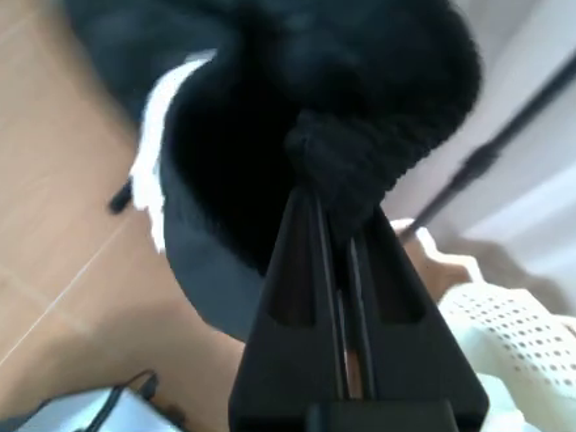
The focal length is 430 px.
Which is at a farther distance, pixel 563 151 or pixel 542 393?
pixel 542 393

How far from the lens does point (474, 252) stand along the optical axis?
1.274 m

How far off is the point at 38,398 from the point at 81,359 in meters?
0.133

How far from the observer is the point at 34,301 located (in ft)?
3.963

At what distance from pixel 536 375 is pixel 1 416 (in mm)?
1391

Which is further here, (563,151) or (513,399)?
(513,399)

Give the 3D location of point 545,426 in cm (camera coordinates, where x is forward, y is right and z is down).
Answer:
(100.7, 62.5, 51.1)

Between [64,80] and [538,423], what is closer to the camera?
[538,423]

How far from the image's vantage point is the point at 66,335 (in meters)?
1.182

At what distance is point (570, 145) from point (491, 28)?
28.2cm

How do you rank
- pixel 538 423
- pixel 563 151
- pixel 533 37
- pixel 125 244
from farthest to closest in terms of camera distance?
pixel 125 244
pixel 538 423
pixel 563 151
pixel 533 37

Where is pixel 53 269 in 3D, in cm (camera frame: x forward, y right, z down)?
(124.8, -68.4, 15.5)

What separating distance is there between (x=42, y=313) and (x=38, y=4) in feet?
3.938

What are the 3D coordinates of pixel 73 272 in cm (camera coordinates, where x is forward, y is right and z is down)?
(125.2, -62.5, 16.7)

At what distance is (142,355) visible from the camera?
3.885 feet

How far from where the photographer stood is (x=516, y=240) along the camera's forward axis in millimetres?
1119

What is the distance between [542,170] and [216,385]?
3.177 ft

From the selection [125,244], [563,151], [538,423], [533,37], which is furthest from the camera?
[125,244]

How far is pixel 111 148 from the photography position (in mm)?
1422

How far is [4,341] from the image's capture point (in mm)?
1154

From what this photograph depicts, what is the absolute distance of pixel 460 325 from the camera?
1258mm

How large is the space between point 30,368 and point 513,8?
4.434 feet

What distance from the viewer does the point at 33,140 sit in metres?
1.406
